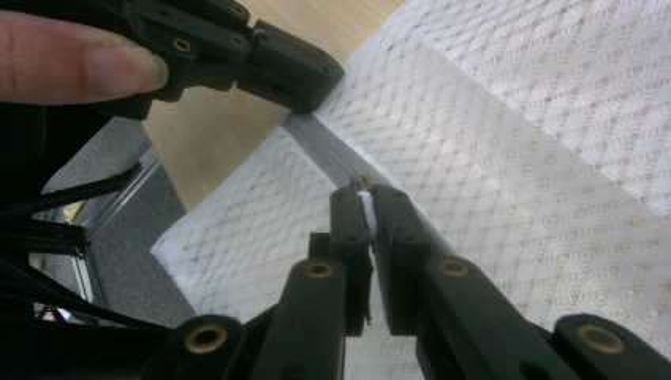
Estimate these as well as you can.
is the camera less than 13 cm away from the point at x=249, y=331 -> yep
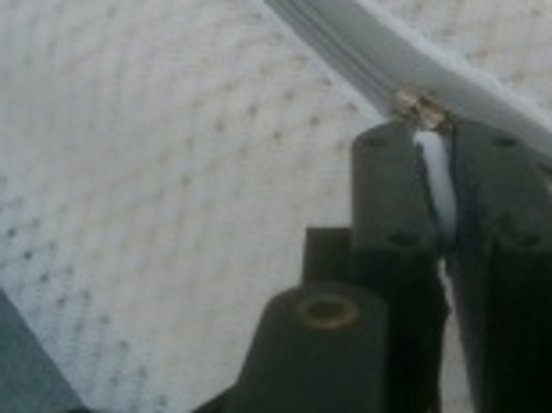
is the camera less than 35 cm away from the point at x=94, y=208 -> yep
